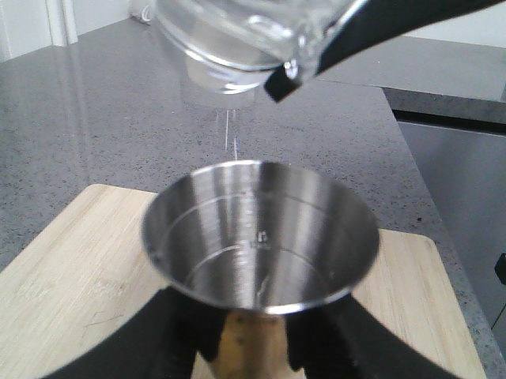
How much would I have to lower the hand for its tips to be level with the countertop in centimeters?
11.3 centimetres
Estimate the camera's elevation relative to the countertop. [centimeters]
20.0 centimetres
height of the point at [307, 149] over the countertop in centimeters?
0.0 centimetres
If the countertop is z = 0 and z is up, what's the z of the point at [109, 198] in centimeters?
1.8 centimetres
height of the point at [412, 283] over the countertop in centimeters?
2.0 centimetres
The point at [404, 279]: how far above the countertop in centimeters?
2.0 centimetres
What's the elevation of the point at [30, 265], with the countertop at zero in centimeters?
1.7 centimetres
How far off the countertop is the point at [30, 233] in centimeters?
0.0 centimetres
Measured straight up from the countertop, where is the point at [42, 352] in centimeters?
1.7 centimetres
